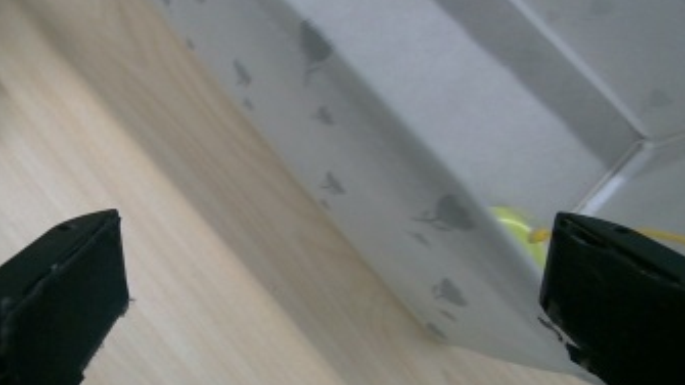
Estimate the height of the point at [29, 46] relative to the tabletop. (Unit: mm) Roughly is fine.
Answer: 0
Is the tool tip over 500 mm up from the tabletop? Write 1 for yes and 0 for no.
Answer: 0
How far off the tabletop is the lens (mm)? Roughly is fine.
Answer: 366
